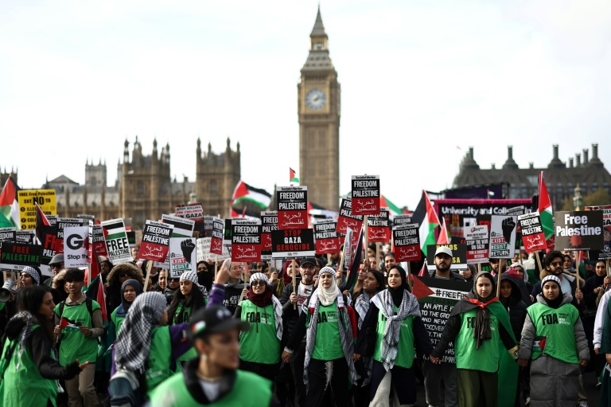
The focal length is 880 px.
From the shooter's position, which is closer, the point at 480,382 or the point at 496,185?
the point at 480,382

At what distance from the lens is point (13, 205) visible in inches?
672

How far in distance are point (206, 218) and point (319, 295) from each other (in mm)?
10545

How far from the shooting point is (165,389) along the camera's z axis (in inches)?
140

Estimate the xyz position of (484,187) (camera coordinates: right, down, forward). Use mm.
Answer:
(4933, -438, 24125)

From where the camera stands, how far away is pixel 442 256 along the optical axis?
893 centimetres

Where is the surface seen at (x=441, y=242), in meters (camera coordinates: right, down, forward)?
(2.09, 0.60, 13.45)

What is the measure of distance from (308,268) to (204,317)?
17.2 ft

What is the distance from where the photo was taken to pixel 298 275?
1117 cm

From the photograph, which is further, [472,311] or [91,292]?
[91,292]

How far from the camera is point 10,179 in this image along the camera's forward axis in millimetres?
16656

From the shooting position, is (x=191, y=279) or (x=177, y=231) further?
(x=177, y=231)

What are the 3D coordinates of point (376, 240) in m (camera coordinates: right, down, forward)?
(1.00, 0.52, 12.30)

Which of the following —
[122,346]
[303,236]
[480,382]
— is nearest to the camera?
[122,346]

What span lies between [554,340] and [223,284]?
360 cm

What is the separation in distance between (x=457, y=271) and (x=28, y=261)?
5.63 meters

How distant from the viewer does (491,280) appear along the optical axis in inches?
289

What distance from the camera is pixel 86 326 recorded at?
7.37 m

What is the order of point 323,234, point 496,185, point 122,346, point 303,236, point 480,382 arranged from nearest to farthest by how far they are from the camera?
point 122,346, point 480,382, point 303,236, point 323,234, point 496,185

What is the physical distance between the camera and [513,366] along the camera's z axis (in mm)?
7738

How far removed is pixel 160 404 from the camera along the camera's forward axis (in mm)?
3533

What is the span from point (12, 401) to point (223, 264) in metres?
1.88

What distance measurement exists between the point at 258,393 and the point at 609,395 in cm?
473
